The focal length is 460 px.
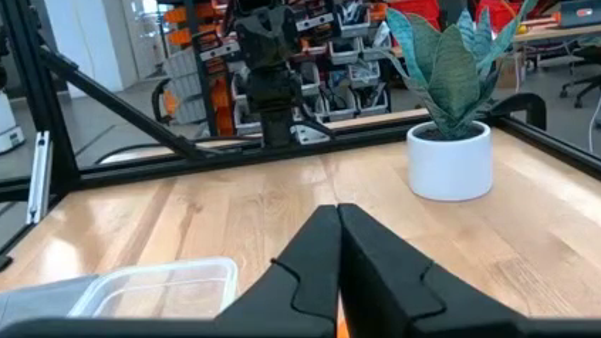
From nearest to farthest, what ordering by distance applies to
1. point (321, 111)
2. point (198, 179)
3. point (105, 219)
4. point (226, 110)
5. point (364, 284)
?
point (364, 284) → point (105, 219) → point (198, 179) → point (321, 111) → point (226, 110)

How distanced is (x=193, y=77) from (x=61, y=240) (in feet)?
7.388

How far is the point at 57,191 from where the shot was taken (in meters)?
0.706

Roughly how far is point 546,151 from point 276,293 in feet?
2.124

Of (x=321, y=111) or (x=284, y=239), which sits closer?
(x=284, y=239)

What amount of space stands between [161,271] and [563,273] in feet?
1.167

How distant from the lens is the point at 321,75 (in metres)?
2.329

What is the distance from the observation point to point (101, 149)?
336.2 centimetres

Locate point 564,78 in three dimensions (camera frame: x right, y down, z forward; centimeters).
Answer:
(213.7, -73.3, 370.5)

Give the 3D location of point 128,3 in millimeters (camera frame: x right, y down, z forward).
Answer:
(-1873, -1803, 4853)

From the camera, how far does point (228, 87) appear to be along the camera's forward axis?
263.8 cm

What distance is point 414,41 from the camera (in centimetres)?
48.9

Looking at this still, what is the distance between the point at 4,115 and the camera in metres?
3.686

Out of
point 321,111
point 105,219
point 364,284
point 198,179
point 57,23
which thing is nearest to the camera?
point 364,284

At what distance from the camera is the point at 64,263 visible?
506 millimetres

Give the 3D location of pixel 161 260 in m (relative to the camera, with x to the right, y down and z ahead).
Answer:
(-0.147, 0.096, 0.487)

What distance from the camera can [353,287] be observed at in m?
0.086

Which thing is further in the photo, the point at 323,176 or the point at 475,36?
the point at 323,176

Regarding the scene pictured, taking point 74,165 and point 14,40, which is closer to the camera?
point 14,40

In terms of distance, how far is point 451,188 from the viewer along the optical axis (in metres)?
0.518

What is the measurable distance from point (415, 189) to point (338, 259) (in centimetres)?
49.1

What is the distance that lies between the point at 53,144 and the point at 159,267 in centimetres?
36.7

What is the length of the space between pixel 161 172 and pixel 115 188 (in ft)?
0.238
